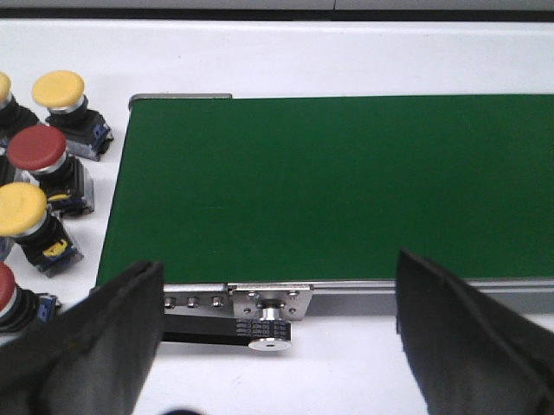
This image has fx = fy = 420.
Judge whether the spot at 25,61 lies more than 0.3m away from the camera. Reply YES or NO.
YES
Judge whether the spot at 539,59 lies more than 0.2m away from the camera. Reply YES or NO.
YES
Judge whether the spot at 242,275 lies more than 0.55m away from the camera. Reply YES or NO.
NO
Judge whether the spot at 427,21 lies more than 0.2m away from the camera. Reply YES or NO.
YES
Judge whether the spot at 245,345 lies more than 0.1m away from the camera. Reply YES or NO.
YES
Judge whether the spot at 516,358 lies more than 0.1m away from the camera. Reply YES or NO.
NO
